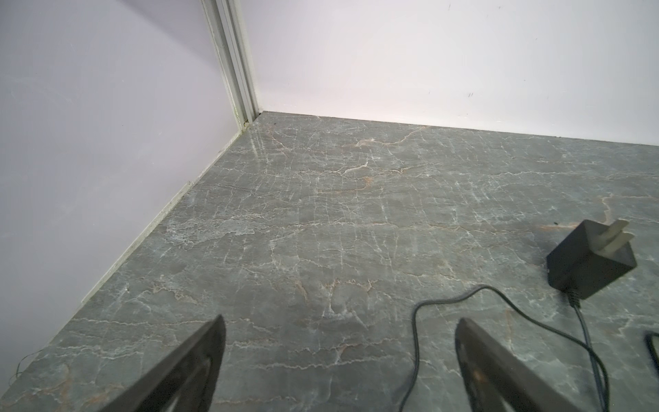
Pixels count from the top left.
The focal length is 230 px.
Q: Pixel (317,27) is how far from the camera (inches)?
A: 14.2 in.
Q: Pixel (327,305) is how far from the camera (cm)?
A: Depth: 19.3 cm.
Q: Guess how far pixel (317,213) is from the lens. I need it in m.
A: Maybe 0.263 m.
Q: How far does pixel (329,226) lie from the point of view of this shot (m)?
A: Pixel (329,226) sits about 0.249 m away.
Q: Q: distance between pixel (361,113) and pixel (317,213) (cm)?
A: ~23.5 cm
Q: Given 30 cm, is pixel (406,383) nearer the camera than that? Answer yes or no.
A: yes
